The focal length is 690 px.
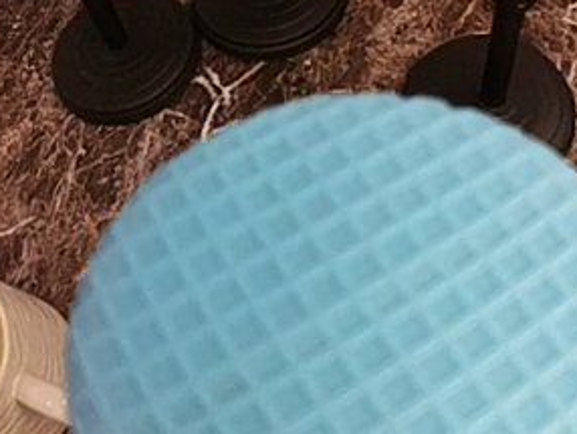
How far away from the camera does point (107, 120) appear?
450 mm

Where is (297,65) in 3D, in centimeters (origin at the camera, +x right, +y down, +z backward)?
(0.6, -10.0, -45.3)

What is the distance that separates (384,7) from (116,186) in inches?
8.66

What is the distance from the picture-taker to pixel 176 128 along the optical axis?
448 mm

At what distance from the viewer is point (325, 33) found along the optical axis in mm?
456

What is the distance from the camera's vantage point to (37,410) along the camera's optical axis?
316 mm

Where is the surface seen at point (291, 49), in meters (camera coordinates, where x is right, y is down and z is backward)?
(0.002, -0.111, -0.451)

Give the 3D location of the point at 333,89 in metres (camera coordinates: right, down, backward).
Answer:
(0.029, -0.082, -0.442)

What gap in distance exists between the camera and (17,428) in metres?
0.337

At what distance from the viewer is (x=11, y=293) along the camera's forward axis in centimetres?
34.8

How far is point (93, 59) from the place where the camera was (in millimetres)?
454

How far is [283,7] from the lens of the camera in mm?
449

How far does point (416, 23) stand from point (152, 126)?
0.193 m

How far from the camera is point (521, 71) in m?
0.411
